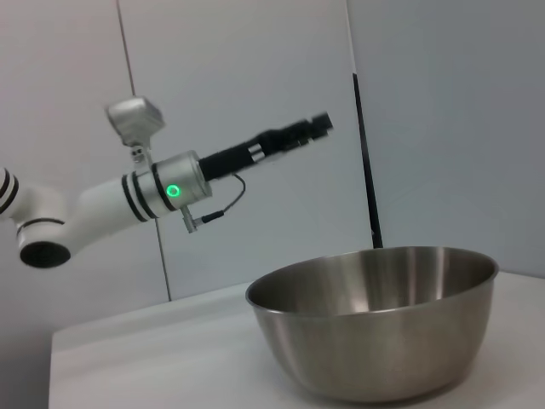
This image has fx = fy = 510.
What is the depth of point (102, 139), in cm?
79.9
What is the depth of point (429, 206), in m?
0.860
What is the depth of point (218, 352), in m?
0.592
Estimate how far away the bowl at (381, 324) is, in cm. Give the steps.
Real size ≈ 18.3 cm
Edges: (264, 333), (488, 318)
Size in the image = √((488 − 264)² + (333 − 318)²) = 225 px
Distance from the camera = focal length × real size / size in the image = 510 × 18.3 / 225 = 41.5 cm
